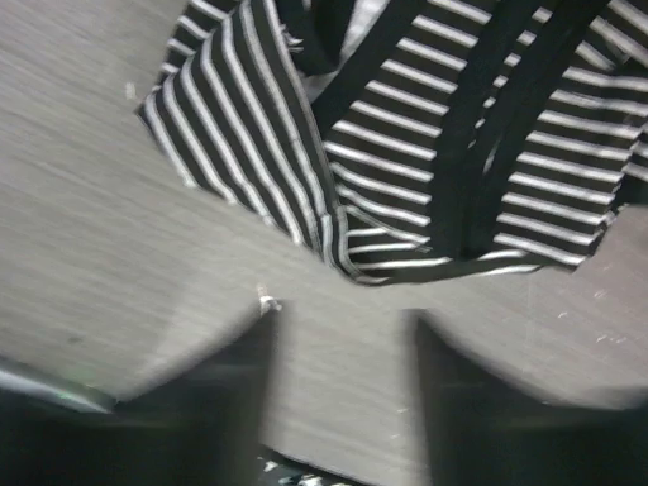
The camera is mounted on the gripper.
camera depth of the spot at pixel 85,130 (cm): 22.1
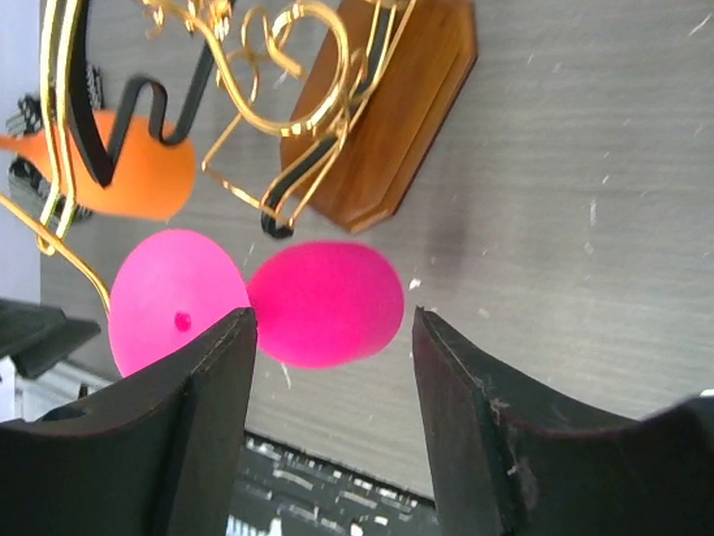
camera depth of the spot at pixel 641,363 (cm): 37.4
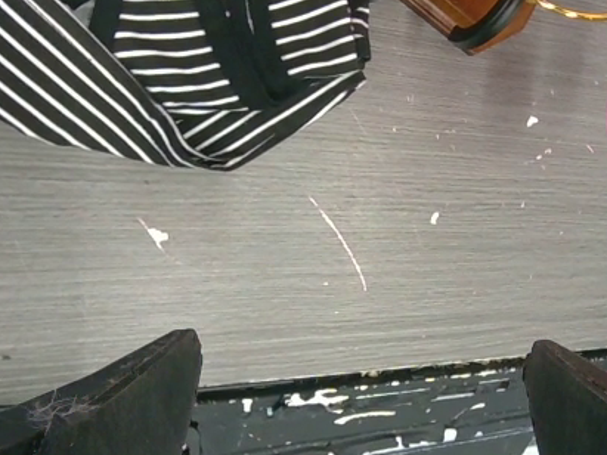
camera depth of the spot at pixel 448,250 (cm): 42.1
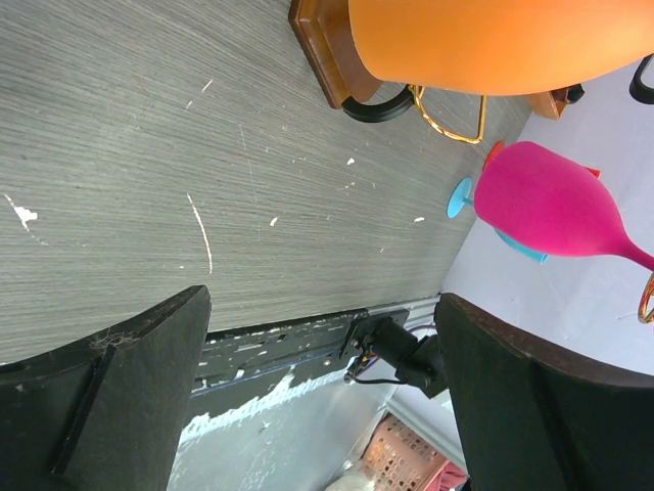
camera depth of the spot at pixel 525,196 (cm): 31.3
